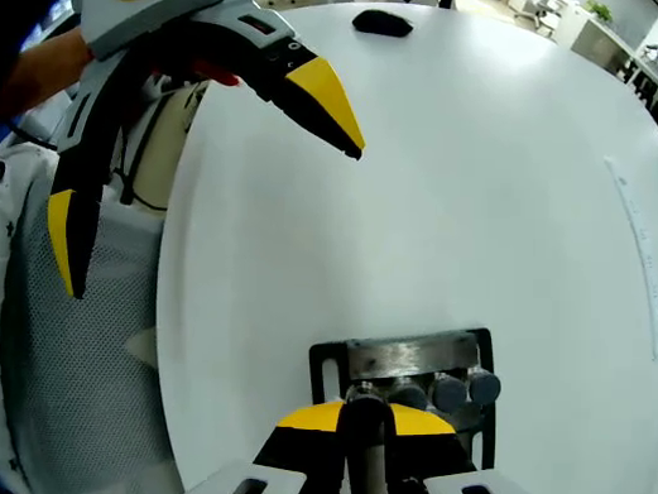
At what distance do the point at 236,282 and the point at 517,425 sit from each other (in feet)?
0.870

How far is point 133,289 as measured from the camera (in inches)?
8.44

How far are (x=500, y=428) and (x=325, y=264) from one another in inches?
7.87

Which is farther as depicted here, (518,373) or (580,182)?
(580,182)

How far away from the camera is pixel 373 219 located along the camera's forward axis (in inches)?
8.50

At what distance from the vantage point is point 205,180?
0.251 meters

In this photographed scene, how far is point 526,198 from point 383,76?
0.220 m

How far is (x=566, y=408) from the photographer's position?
5.37 inches

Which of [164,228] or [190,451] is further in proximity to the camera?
[164,228]

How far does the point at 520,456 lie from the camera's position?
130mm

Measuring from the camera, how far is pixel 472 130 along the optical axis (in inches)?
9.51

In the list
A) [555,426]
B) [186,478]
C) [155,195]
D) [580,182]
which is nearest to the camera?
[555,426]

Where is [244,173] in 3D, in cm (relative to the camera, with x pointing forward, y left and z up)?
(24.6, 8.3, 7.2)

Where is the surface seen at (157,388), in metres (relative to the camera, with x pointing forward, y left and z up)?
(0.201, 0.179, -0.133)

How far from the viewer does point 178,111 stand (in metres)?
1.363

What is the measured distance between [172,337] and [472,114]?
0.385 m

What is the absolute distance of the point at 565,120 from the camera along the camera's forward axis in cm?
24.7

